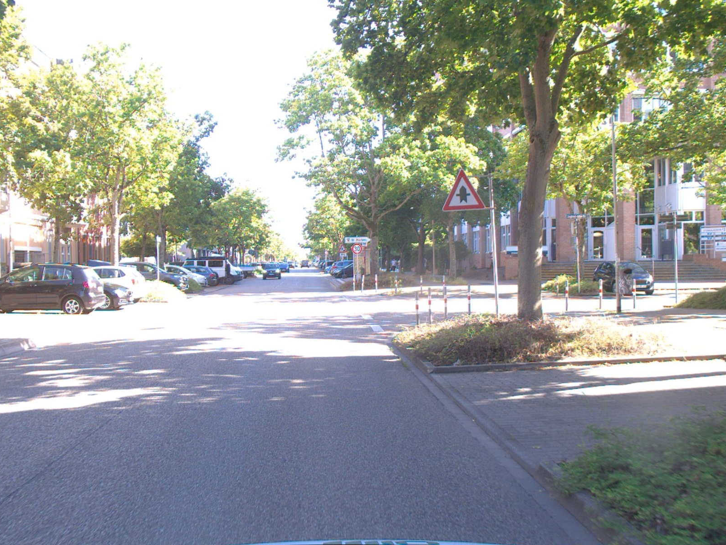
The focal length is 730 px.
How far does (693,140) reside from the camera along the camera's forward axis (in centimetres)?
2137

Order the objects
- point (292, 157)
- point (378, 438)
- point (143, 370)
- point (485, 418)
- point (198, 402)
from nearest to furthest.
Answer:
point (378, 438) → point (485, 418) → point (198, 402) → point (143, 370) → point (292, 157)

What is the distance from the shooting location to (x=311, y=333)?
1635cm

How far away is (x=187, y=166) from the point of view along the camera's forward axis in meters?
38.8

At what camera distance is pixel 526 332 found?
11.4m

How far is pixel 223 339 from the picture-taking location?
15.0 metres

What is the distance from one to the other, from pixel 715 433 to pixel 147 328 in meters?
16.0

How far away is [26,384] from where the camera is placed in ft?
32.5

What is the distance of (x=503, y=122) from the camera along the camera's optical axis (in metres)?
16.5

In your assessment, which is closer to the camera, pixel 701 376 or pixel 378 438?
pixel 378 438

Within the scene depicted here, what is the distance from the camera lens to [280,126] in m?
46.5

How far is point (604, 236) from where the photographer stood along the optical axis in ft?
171

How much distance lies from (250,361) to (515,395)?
475 centimetres

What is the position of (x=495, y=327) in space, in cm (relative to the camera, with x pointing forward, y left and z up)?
(1169, -210, -83)

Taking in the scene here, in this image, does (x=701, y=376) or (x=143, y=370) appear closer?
(x=701, y=376)

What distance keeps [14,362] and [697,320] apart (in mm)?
13441

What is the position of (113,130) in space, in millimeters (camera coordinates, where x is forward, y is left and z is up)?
(28785, 9915, 5357)

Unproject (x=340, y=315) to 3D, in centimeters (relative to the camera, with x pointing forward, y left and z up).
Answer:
(2111, 65, -118)

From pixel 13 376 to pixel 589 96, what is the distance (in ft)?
35.4

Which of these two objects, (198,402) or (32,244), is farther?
(32,244)

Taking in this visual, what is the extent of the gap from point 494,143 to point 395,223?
16314mm

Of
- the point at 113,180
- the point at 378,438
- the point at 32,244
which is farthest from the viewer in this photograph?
the point at 32,244

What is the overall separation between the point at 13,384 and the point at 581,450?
7543 mm
